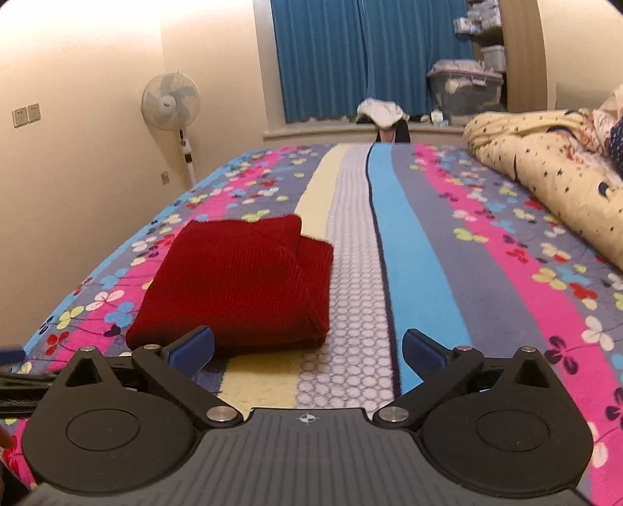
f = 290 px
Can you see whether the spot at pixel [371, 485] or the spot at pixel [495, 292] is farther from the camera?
Between the spot at pixel [495, 292] and the spot at pixel [371, 485], the one that lies farther from the camera is the spot at pixel [495, 292].
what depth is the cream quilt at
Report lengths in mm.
The estimated depth of the cream quilt from the camera is 630 mm.
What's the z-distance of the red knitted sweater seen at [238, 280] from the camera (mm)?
The red knitted sweater seen at [238, 280] appears at a camera distance of 347 mm.
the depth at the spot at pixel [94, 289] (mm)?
In camera coordinates, the spot at pixel [94, 289] has a depth of 490 mm.
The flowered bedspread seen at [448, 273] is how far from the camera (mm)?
The flowered bedspread seen at [448, 273] is at a depth of 440 mm.
